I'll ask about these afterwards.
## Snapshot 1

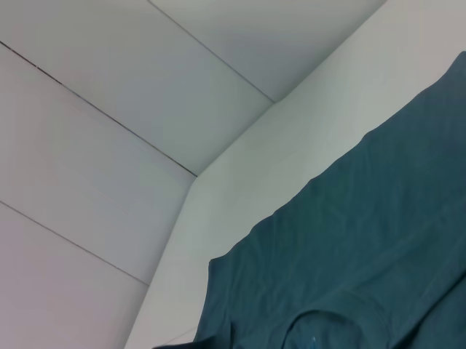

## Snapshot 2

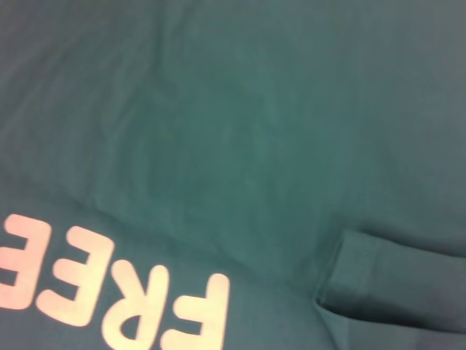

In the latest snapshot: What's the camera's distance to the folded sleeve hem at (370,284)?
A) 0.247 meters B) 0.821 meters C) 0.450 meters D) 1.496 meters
A
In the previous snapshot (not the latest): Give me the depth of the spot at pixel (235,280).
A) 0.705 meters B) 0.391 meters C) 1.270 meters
A
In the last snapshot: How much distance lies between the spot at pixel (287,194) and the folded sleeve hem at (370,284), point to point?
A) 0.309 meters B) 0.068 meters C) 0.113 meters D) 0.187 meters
B
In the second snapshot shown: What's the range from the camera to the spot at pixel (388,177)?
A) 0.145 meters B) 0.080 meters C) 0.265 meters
C
